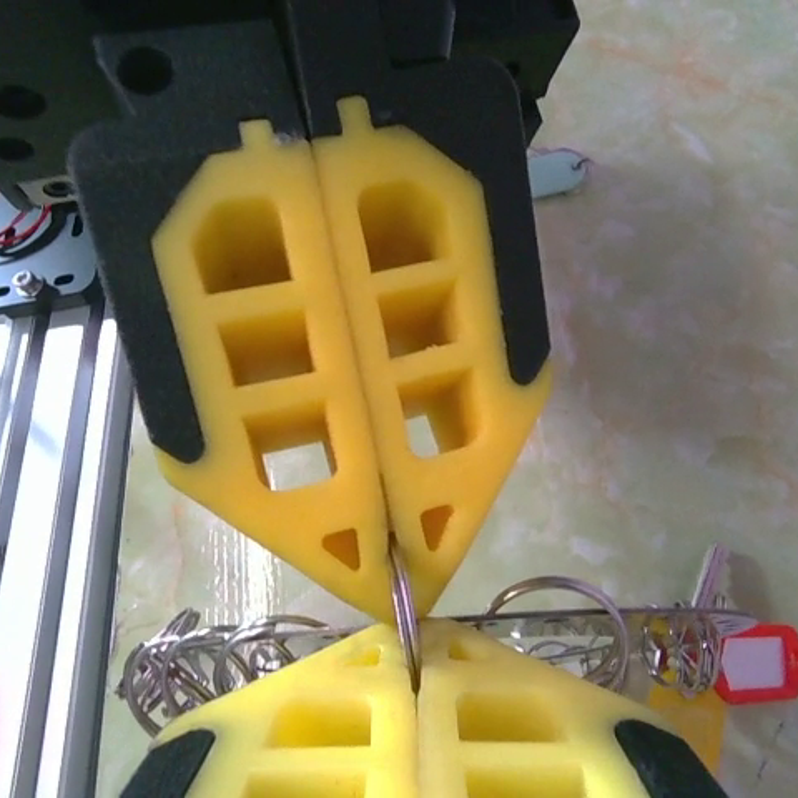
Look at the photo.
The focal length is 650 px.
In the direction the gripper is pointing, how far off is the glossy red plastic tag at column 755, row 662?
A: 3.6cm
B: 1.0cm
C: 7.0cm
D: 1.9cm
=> C: 7.0cm
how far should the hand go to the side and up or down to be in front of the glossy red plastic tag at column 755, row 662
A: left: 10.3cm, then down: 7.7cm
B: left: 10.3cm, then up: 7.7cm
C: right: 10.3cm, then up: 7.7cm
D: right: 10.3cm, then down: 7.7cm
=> D: right: 10.3cm, then down: 7.7cm
